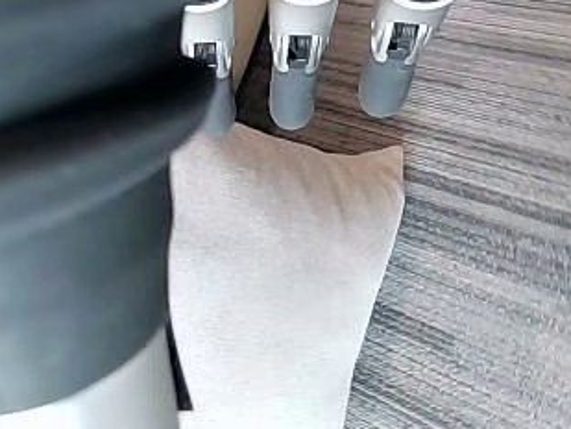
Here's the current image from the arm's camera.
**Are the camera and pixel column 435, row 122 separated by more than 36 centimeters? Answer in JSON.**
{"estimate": true}

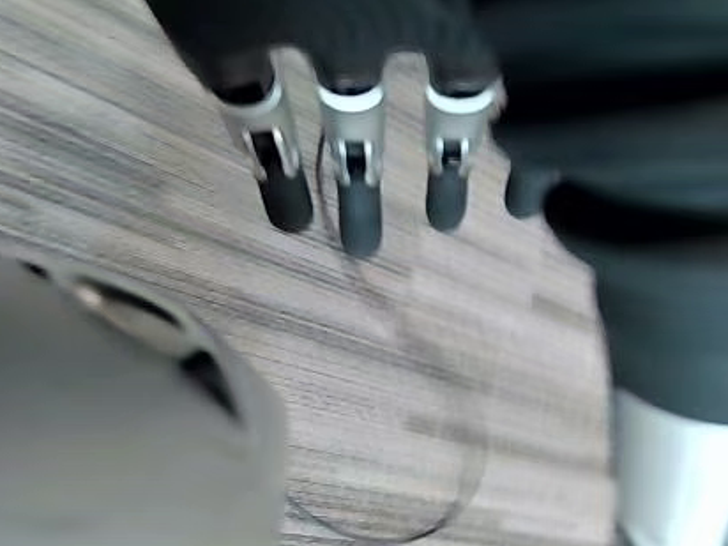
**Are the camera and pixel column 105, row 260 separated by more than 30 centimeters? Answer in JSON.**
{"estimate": true}

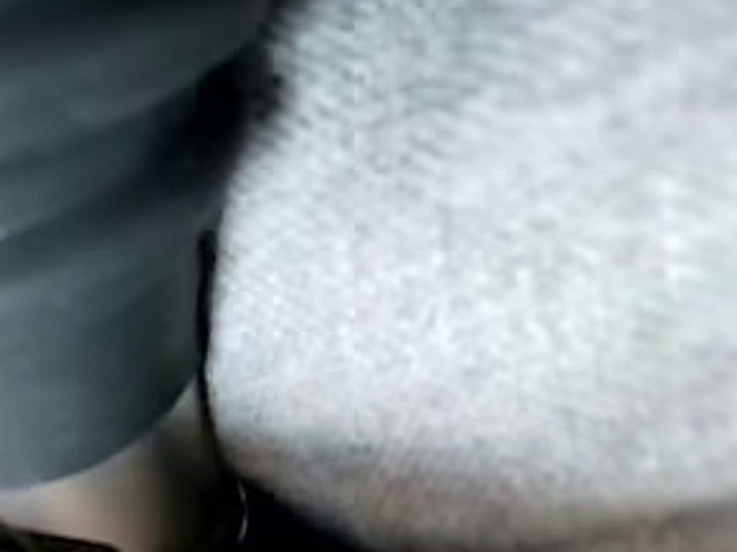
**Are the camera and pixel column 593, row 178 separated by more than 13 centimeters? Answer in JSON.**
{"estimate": false}

